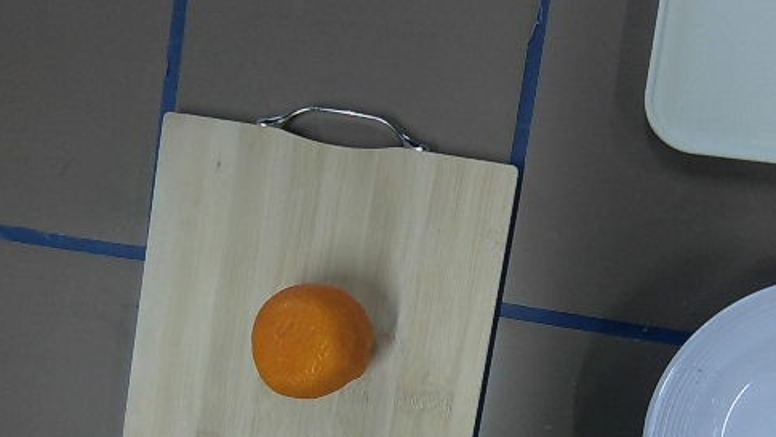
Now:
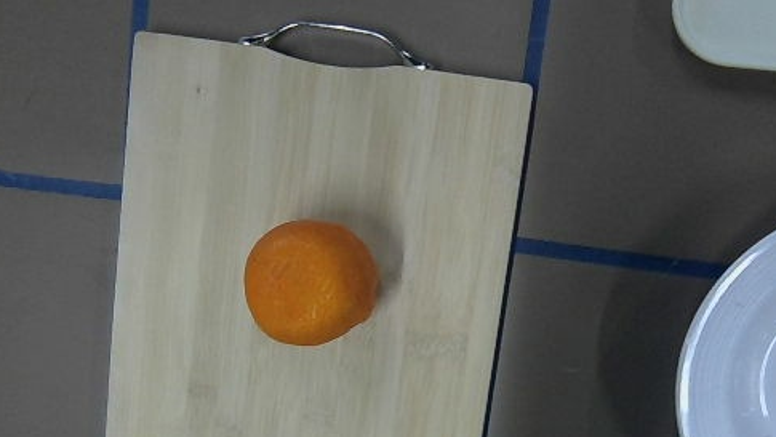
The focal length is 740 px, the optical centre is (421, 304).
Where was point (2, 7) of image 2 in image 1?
[54, 94]
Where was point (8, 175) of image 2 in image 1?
[42, 227]
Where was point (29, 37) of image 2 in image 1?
[73, 119]
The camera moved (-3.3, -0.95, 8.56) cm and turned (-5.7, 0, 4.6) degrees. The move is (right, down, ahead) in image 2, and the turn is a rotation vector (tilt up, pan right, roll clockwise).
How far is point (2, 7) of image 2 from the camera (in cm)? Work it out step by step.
Same point in image 1: (54, 94)
Lens distortion: small
Without the rotation = (54, 94) rotated by (5.7, 0, -4.6) degrees = (23, 44)
Disparity in y = 44 - 7 = 37 px
Pixels from centre = 44 - 304 = -260 px
Depth = (focal length * move down - pixels from centre * move ahead) / disparity = (740 * (-0.95) - (-260) * 8.56) / 37 = (-703 - (-2225.6)) / 37 = 1522.6 / 37 = 41.2 cm
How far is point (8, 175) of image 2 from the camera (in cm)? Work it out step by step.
Same point in image 1: (42, 227)
Lens distortion: small
Without the rotation = (42, 227) rotated by (5.7, 0, -4.6) degrees = (29, 183)
Disparity in x = 29 - 8 = 21 px
Pixels from centre = 29 - 421 = -392 px
Depth = (focal length * move right - pixels from centre * move ahead) / disparity = (740 * (-3.3) - (-392) * 8.56) / 21 = (-2442 - (-3355.52)) / 21 = 913.52 / 21 = 43.5 cm
